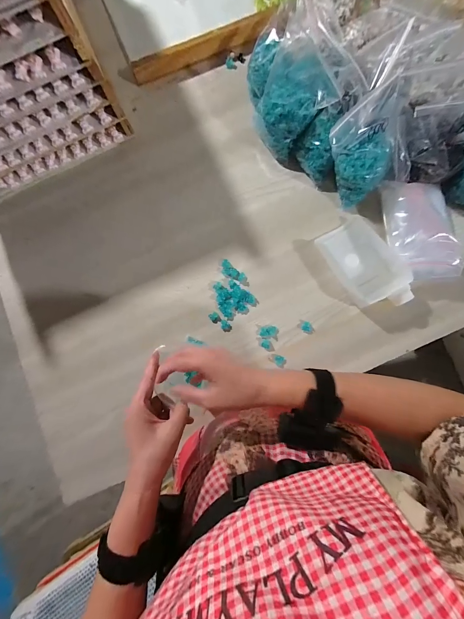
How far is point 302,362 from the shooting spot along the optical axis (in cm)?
54.4

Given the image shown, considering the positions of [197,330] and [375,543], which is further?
[197,330]

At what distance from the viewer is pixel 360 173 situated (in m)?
0.508

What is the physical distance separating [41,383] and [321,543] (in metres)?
0.597

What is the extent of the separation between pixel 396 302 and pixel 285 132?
1.336ft

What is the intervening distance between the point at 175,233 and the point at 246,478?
1.679 ft

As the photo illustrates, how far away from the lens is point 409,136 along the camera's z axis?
1.676 feet

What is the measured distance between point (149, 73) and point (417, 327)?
32.50 inches

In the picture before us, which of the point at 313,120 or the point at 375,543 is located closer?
the point at 375,543

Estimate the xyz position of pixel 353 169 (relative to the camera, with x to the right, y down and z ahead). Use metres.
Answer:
(0.231, -0.266, 0.512)

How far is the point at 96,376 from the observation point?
57.8 centimetres

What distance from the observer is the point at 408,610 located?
140mm

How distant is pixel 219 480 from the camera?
319 mm

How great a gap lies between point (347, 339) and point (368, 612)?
0.445 meters

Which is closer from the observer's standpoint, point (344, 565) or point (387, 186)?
point (344, 565)

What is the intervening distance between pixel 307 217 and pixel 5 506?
169.6 cm

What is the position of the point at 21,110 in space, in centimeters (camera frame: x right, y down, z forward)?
(-40.2, -37.8, 51.4)

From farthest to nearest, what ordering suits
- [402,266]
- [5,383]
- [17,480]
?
[5,383]
[17,480]
[402,266]

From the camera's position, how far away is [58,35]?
16.76 inches

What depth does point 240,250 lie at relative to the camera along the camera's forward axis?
0.602m

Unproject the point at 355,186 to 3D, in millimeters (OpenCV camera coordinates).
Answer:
(243, -241, 530)

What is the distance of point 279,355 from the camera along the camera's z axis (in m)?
0.541

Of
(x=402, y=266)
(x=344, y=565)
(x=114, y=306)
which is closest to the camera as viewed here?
(x=344, y=565)
